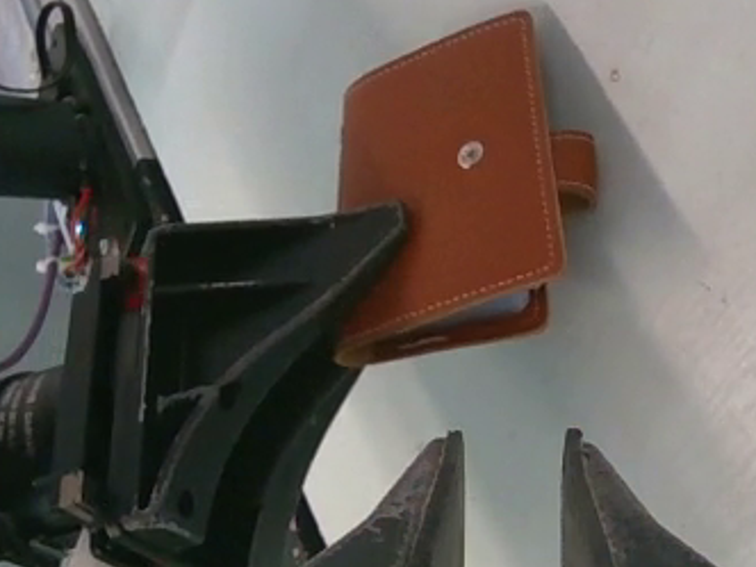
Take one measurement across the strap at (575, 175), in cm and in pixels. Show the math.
Real size: about 2.5 cm
Edge pixels: (572, 129), (578, 211)
Size in pixels = sqrt((578 - 572)^2 + (211 - 129)^2) = 82 px
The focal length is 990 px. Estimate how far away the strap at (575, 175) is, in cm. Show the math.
Distance from the camera = focal length * real size / size in pixels = 990 * 2.5 / 82 = 30.2 cm
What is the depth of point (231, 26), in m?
0.49
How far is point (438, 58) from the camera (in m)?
0.33
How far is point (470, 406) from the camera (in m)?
0.36
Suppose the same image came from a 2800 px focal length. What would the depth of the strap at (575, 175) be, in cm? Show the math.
Distance from the camera = focal length * real size / size in pixels = 2800 * 2.5 / 82 = 85.4 cm
